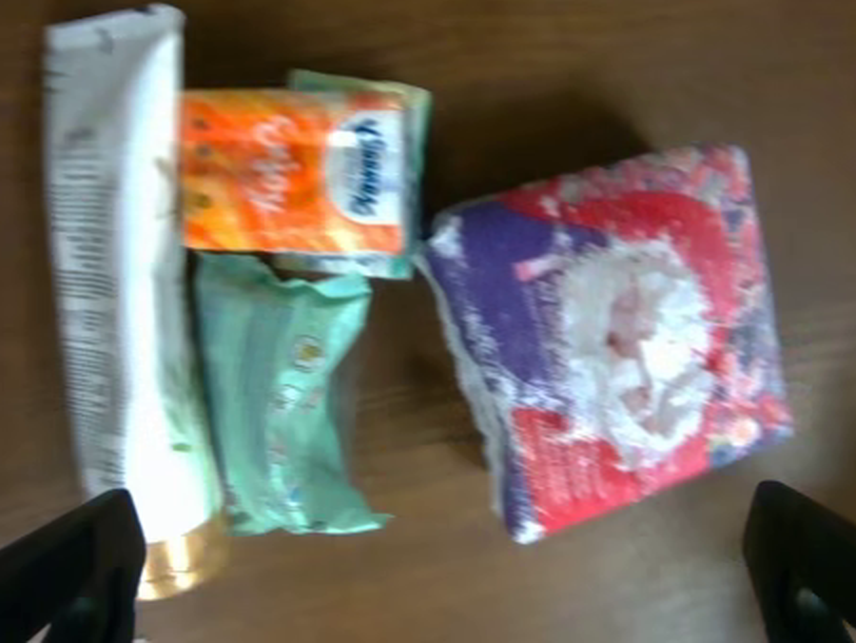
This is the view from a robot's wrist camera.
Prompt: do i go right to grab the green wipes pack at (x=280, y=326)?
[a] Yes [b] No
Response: b

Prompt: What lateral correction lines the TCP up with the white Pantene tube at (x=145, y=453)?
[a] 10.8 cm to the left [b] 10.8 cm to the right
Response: a

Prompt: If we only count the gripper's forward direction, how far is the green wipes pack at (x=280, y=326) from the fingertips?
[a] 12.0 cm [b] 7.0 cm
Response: a

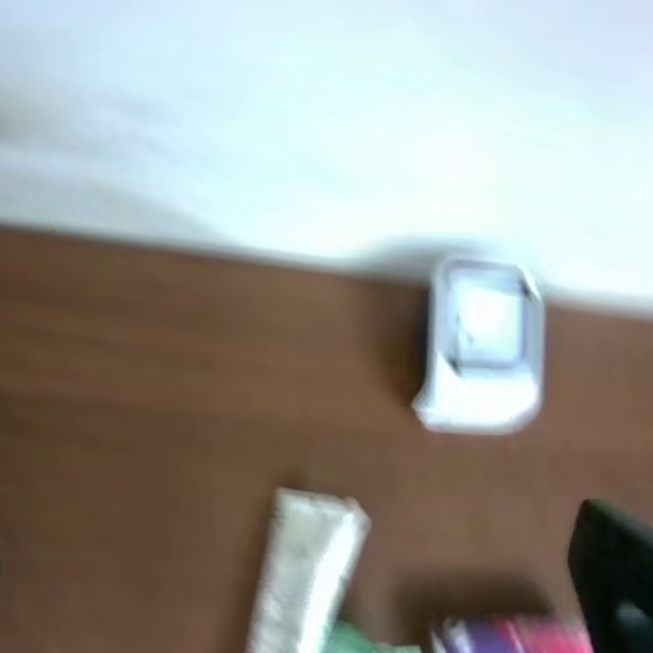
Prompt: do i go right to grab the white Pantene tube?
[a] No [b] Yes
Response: b

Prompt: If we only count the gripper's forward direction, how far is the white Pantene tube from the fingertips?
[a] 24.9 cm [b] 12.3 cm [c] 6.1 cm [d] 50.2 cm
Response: a

